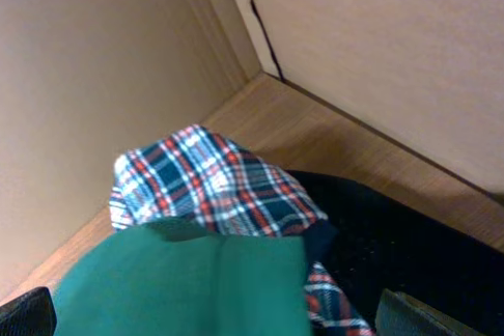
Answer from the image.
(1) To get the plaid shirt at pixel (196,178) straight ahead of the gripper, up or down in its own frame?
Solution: Down.
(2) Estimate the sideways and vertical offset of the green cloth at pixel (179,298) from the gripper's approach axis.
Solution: Left: 2.0 cm and down: 4.0 cm.
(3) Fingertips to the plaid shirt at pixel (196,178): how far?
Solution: Approximately 20.5 cm.
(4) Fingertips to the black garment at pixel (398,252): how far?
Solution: Approximately 22.1 cm.
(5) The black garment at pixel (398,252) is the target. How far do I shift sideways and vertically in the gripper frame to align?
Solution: Right: 13.8 cm and down: 8.9 cm.
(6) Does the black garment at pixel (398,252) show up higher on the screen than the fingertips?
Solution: Yes.
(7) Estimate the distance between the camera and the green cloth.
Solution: Approximately 15.3 cm.
